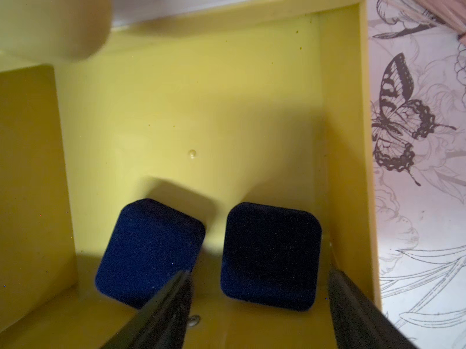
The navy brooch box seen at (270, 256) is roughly 2.4 in across.
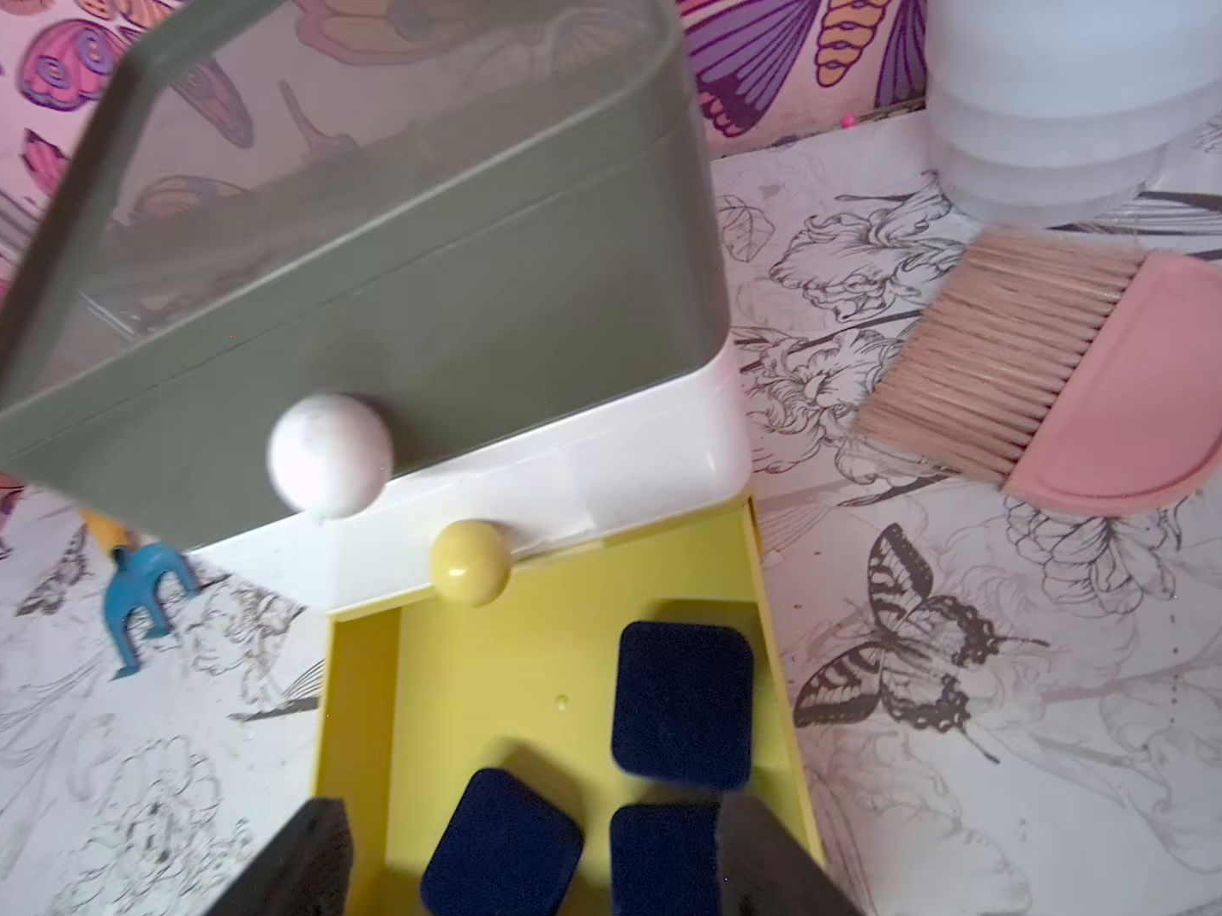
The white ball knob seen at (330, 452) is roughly 1.1 in across.
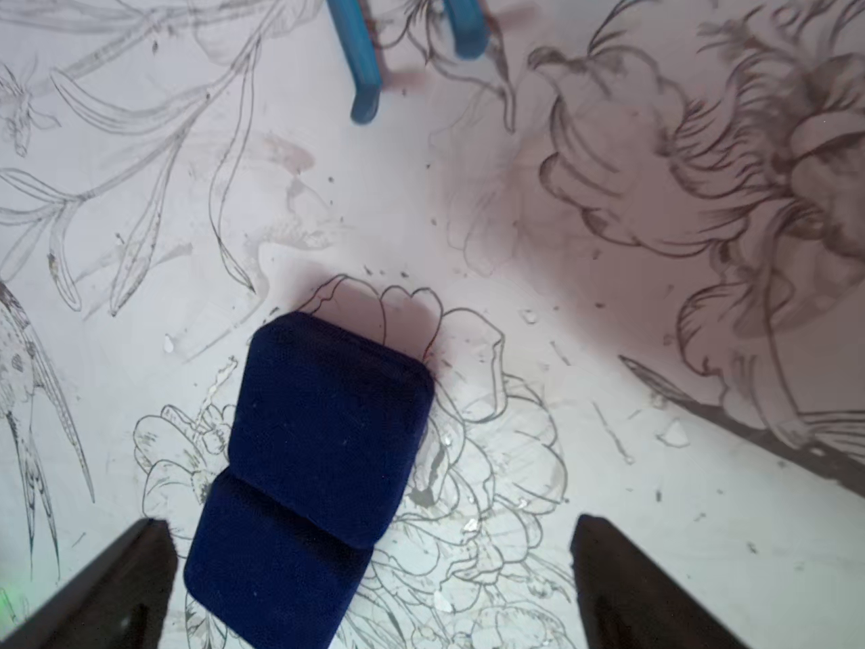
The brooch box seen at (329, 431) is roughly 2.2 in across.
